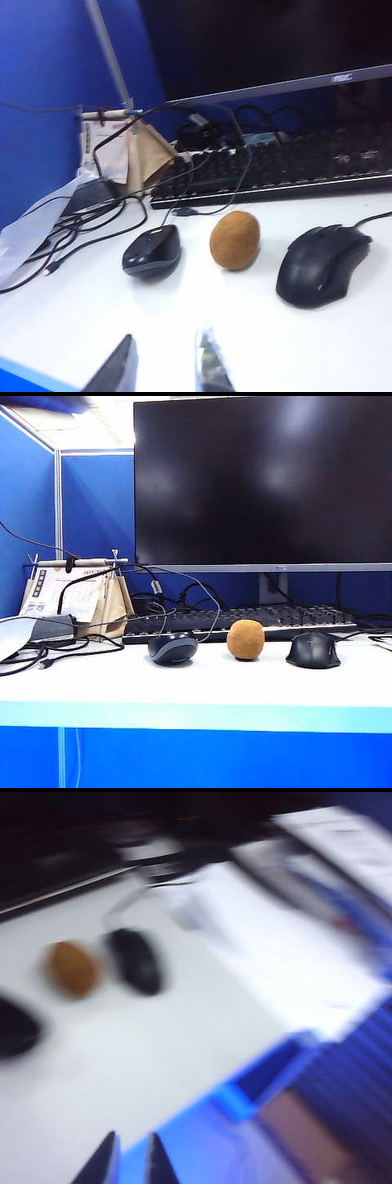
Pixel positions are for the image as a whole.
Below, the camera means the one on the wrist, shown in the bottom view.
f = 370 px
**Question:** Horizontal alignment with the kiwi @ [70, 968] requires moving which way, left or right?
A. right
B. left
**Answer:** B. left

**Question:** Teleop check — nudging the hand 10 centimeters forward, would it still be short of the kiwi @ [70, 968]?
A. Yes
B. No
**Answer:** A. Yes

